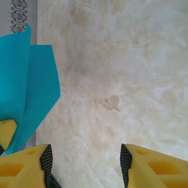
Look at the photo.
The separation between the fingertips and the paper at (23,88) measures 6.2 inches.
